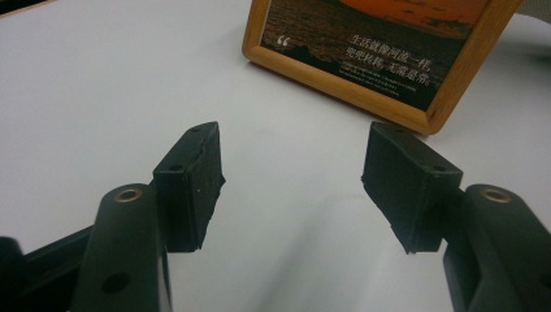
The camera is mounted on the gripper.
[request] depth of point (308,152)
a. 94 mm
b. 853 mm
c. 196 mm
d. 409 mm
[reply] c.
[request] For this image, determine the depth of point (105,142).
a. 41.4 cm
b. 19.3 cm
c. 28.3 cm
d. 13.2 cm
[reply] b.
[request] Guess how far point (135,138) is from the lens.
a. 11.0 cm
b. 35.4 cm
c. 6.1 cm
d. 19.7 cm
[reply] d.
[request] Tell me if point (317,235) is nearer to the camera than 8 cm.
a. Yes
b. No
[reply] b.
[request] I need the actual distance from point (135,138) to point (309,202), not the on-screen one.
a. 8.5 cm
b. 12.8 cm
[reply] b.
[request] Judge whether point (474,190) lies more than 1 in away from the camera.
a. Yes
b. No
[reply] a.
